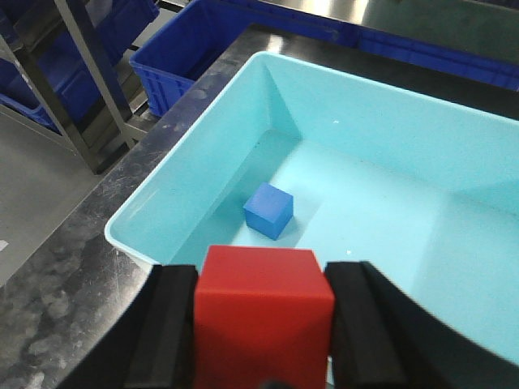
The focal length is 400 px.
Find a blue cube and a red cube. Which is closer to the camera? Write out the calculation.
Blue cube: at (269, 210), depth ≈ 36.3 cm
Red cube: at (264, 297), depth ≈ 9.5 cm
Depths: 9.5 < 36.3
Closer to the camera: red cube
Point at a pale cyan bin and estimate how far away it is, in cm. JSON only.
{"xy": [216, 166], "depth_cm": 39.7}
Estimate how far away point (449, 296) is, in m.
0.342
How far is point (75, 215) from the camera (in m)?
0.416
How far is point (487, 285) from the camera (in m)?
0.345
